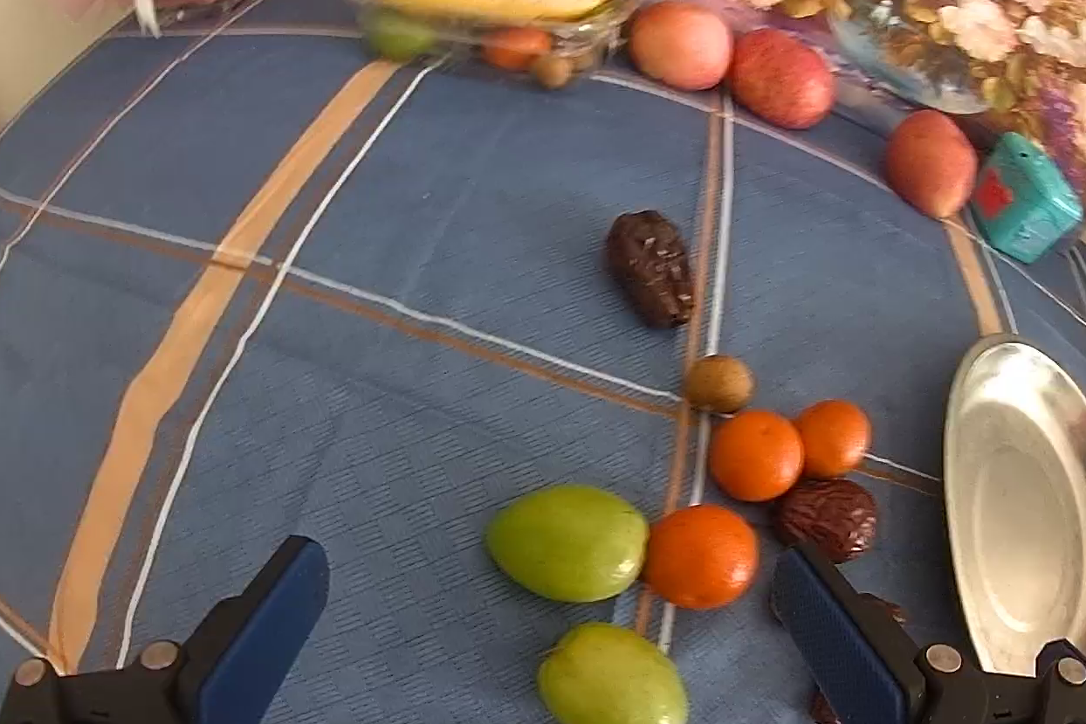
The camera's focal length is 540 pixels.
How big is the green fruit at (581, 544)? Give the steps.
Actual span ≈ 5.1 cm
Opposite edges: (489, 526), (643, 557)
Span in pixels = sqrt((643 - 489)^2 + (557 - 526)^2) = 157 px
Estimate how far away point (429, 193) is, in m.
0.254
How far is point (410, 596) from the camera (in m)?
0.173
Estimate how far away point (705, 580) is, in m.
0.162
